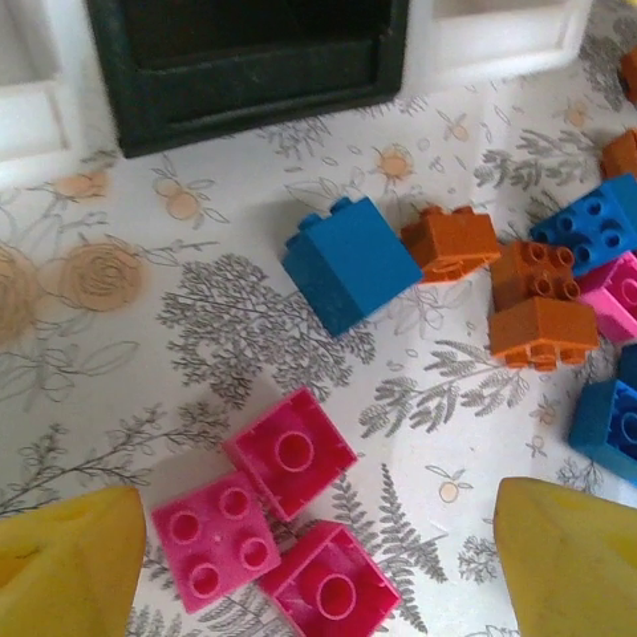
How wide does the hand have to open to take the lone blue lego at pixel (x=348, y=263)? It measures about 4.4 centimetres.
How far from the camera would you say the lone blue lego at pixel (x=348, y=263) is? Roughly 18.5 centimetres.
